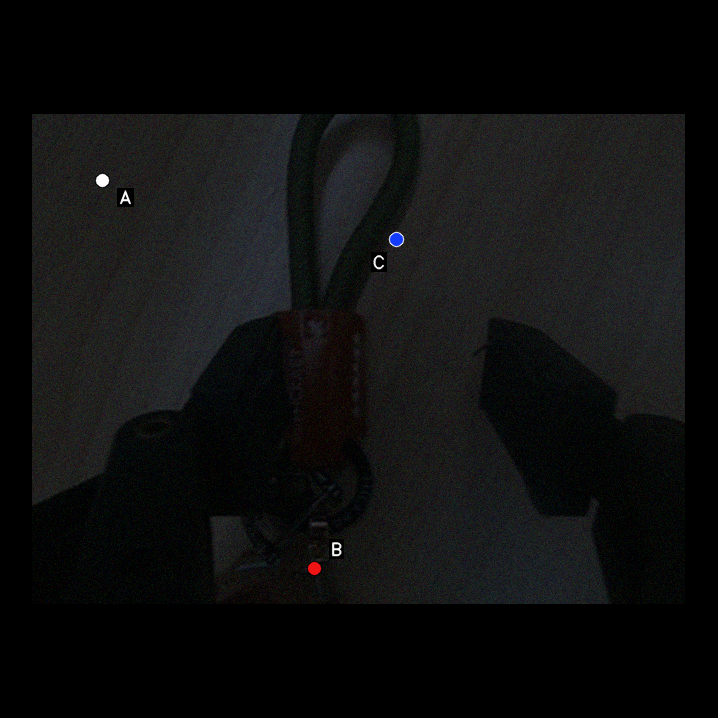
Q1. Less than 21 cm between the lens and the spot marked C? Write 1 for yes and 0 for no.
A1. 1

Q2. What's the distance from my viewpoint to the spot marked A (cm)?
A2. Around 12.2 cm.

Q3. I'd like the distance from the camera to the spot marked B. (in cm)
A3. Around 11.6 cm.

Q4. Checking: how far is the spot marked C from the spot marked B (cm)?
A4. Around 9.1 cm.

